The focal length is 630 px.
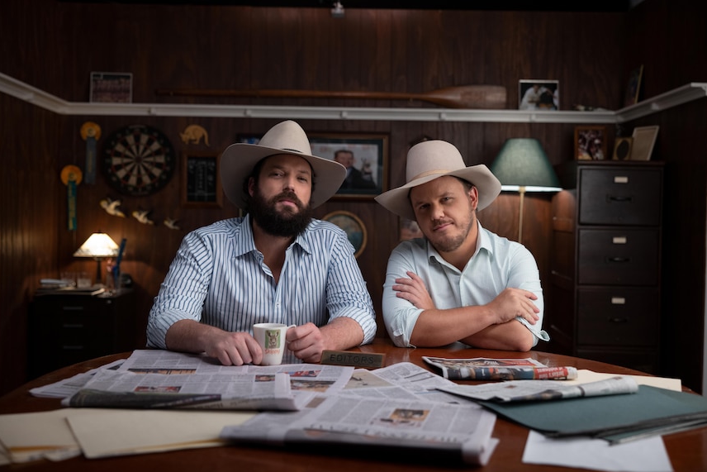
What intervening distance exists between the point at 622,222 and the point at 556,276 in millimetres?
754

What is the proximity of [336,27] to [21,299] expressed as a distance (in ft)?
9.81

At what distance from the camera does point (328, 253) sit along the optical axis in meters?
2.30

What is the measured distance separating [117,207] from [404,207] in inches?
117

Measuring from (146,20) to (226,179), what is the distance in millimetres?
2868

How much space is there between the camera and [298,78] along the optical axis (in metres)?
4.84

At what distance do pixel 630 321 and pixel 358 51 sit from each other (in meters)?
2.75

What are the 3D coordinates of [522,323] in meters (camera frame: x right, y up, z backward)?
(0.53, -0.27, -1.95)

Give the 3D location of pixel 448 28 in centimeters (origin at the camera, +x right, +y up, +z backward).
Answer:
(73, 160, -483)

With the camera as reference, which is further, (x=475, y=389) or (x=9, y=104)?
(x=9, y=104)

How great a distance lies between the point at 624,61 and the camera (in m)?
4.77

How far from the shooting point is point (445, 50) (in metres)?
4.84

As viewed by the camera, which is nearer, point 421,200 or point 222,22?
point 421,200

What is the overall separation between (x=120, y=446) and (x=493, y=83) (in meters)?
4.39

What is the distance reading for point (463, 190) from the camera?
2.41 m

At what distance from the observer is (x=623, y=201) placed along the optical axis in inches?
157

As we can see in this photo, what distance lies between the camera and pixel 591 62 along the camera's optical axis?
4.83 m

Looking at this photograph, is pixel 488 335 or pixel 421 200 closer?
pixel 488 335

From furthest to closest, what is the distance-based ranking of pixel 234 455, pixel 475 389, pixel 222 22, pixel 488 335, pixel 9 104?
pixel 222 22 → pixel 9 104 → pixel 488 335 → pixel 475 389 → pixel 234 455

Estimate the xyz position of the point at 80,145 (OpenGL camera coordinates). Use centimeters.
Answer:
(-211, 70, -486)

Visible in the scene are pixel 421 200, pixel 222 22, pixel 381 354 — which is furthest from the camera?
pixel 222 22

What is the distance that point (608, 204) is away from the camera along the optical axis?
4.00 metres

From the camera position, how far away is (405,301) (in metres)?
2.10
